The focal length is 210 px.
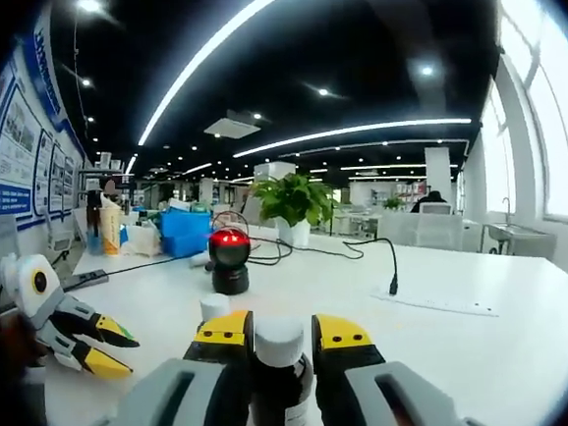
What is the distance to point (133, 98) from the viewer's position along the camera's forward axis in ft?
8.56

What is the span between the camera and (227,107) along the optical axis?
11.391 ft

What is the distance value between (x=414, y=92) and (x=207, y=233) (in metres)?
3.53

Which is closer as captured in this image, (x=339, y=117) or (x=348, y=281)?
(x=348, y=281)

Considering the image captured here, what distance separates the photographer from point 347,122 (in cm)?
377.5

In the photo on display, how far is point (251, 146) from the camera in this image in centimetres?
514.1

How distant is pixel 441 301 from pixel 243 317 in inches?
16.45

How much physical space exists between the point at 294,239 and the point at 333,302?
520 mm

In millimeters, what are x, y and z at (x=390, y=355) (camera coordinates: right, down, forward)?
(136, 185, 194)

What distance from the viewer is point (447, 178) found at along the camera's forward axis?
3.81 meters

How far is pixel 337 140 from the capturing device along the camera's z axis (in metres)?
4.64

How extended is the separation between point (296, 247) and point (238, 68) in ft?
9.21

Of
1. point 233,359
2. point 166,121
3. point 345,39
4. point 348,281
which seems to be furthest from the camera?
point 166,121

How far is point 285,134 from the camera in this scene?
4551 millimetres

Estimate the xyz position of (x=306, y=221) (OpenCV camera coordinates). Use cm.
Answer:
(9.5, 3.6, 89.2)

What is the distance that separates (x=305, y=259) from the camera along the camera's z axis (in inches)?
27.14

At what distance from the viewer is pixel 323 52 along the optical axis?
6.667ft

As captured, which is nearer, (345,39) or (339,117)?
(345,39)

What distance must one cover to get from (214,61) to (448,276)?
10.611 ft

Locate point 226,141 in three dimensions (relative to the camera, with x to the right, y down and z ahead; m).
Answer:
(-1.491, -1.838, 5.004)

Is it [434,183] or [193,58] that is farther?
[434,183]

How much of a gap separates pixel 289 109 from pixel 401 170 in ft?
10.53

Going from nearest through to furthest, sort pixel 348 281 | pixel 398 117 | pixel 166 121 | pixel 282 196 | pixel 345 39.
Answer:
pixel 348 281
pixel 282 196
pixel 345 39
pixel 398 117
pixel 166 121
